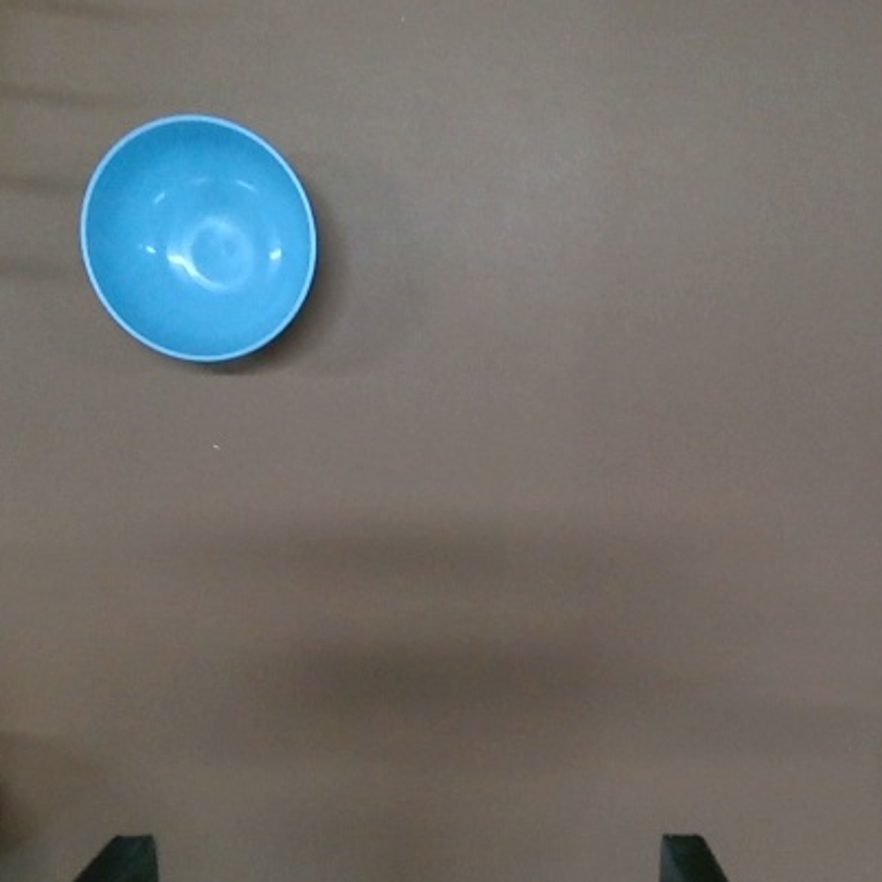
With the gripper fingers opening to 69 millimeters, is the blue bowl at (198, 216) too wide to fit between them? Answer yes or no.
yes
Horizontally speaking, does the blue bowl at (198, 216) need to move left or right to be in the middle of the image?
right
